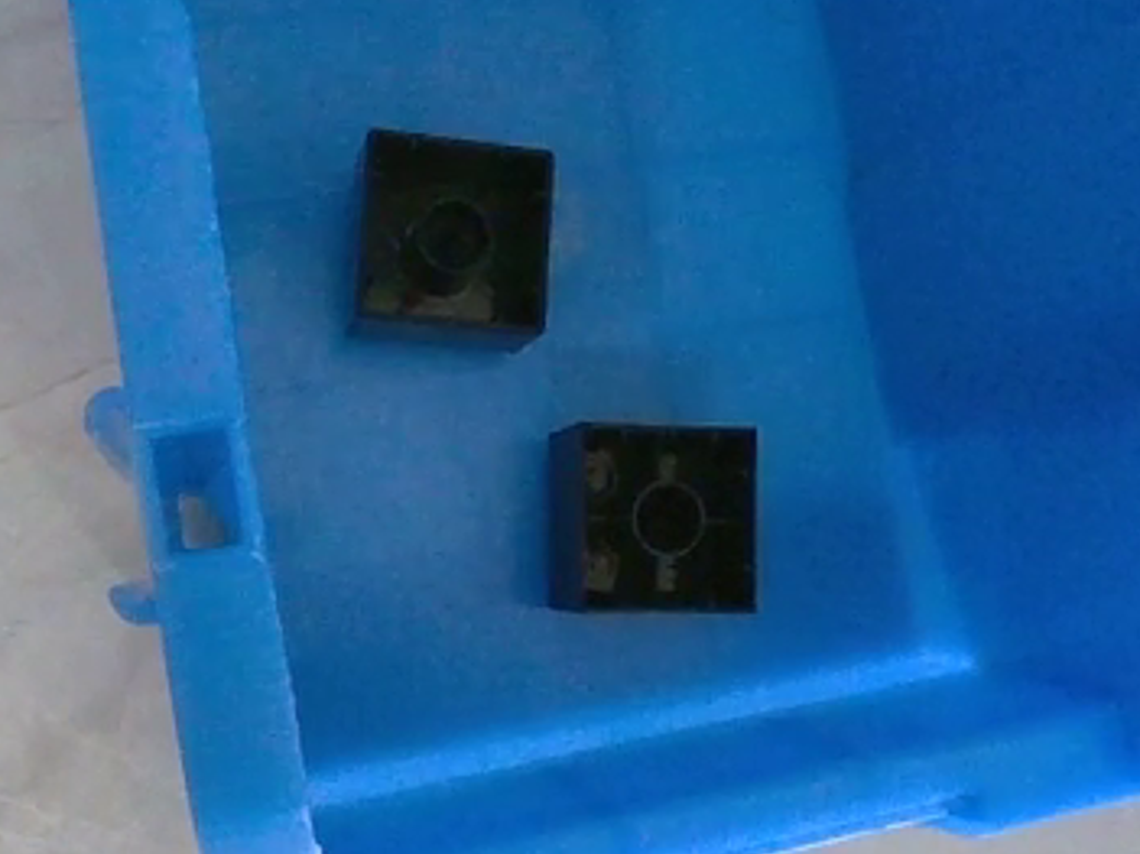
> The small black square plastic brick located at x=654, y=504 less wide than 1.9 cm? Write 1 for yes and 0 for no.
0
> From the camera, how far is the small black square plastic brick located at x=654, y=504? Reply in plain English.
The image puts the small black square plastic brick located at x=654, y=504 at a depth of 21.9 cm.
